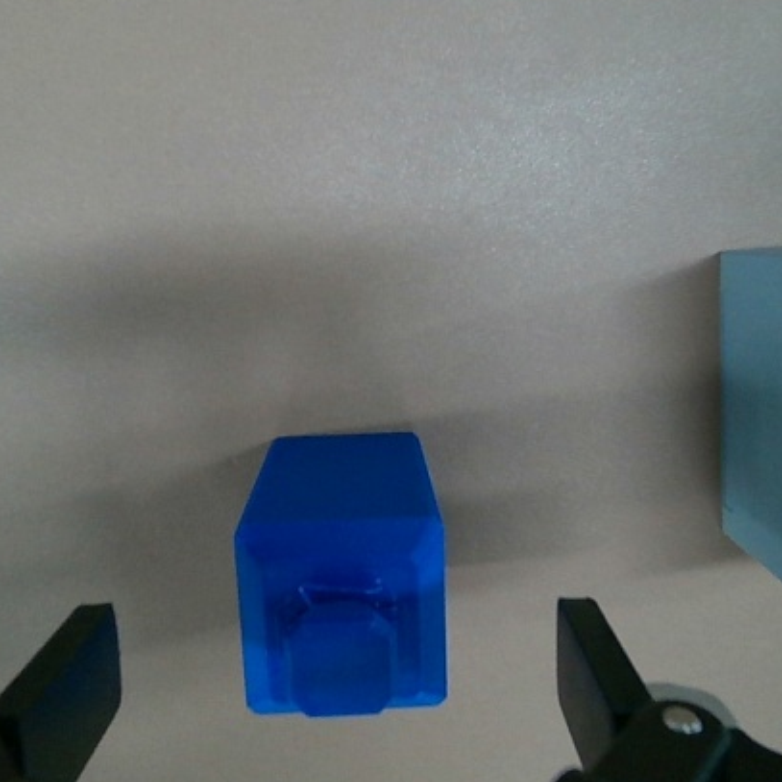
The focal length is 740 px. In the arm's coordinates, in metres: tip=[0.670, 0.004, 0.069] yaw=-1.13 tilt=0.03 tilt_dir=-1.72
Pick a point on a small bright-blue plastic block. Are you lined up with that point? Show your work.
Small bright-blue plastic block: pixel (341, 542)
Where the gripper would land: (344, 595)
Gap right in the picture ≈ -0.001 m
Gap up in the picture ≈ 0.008 m
Picture right, in the arm's axes = (cos(yaw), sin(yaw)) = (cos(-1.13), sin(-1.13)) = (0.427, -0.904)
Picture up, in the arm's axes = (-sin(yaw), cos(yaw)) = (0.904, 0.427)
Move = gap right * picture right + gap up * picture up = -0.001 * (0.427, -0.904) + 0.008 * (0.904, 0.427) = (0.007, 0.004) m
Target = tip + move = (0.670, 0.004) + (0.007, 0.004) = (0.677, 0.008) m
Length of the move = sqrt(0.007^2 + 0.004^2) = 0.008 m
Lined up (within 0.02 m)? 0.008 < 0.02, so yes
